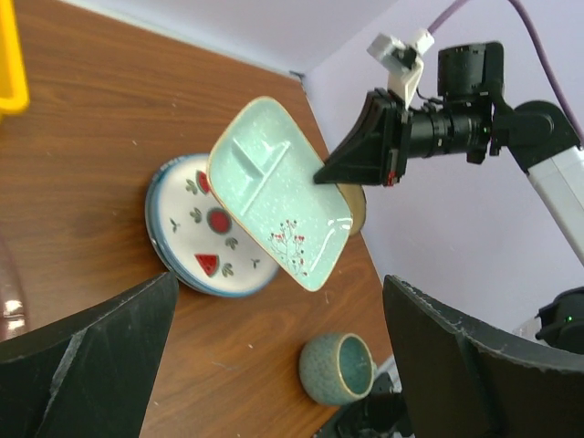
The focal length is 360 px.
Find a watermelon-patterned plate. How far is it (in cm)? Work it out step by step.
Location: (197, 241)
Endpoints: (159, 168), (240, 295)
Size in the image = √((240 - 159)² + (295 - 168)²) = 151 px
Physical size ≈ 19.6 cm
Depth = focal length · physical size / size in the image = 360 · 19.6 / 151 = 46.7 cm
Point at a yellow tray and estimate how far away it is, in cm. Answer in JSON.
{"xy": [15, 63], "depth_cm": 35.0}
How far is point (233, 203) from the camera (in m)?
0.353
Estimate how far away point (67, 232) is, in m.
0.386
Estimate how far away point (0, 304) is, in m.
0.323
